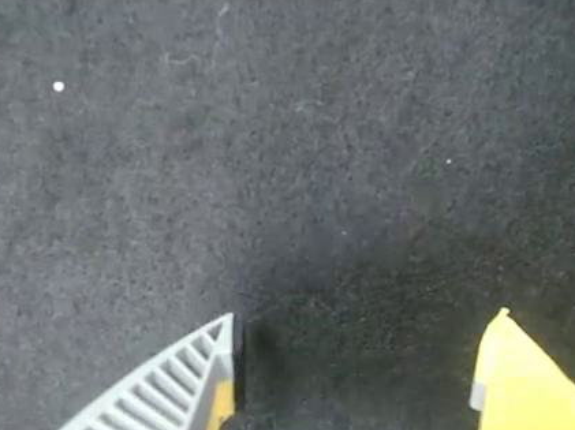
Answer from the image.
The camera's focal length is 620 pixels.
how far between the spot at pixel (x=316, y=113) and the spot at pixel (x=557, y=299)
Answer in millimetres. roughly 61 millimeters
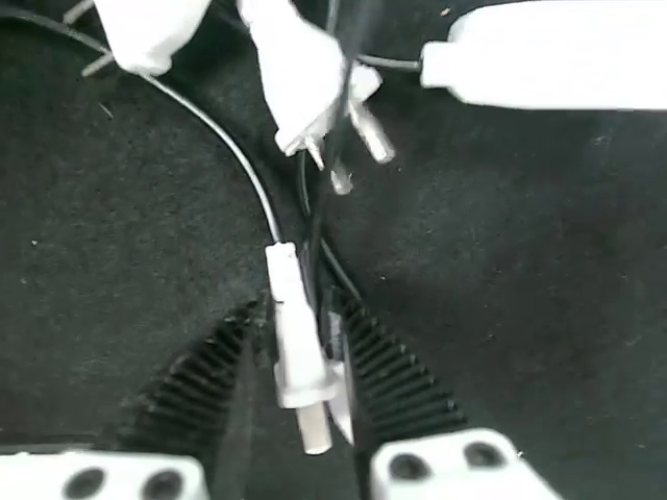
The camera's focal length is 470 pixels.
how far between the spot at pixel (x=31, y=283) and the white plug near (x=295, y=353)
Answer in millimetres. roughly 82 millimeters
